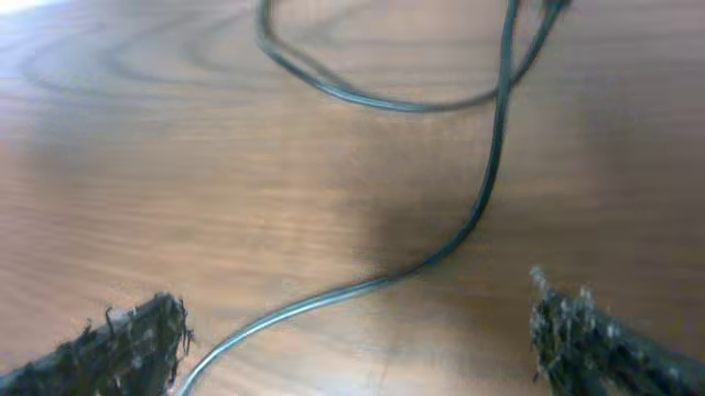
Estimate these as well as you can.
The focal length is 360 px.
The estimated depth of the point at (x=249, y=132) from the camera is 23.6 centimeters.
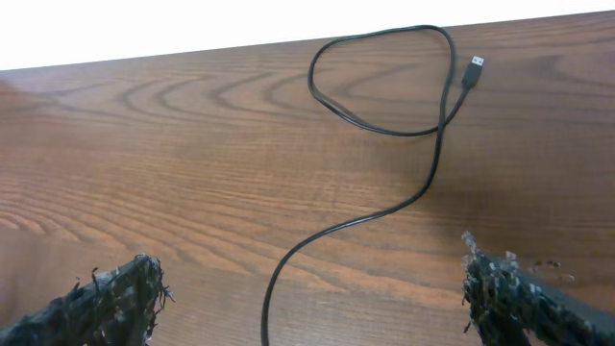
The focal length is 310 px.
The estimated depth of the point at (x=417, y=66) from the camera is 39.4 centimeters.
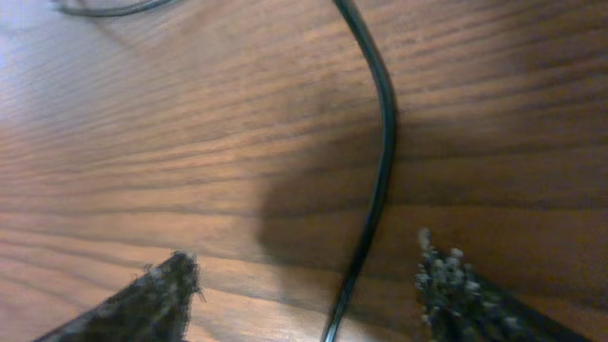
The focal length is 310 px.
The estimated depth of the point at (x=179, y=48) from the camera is 16.8 centimeters.
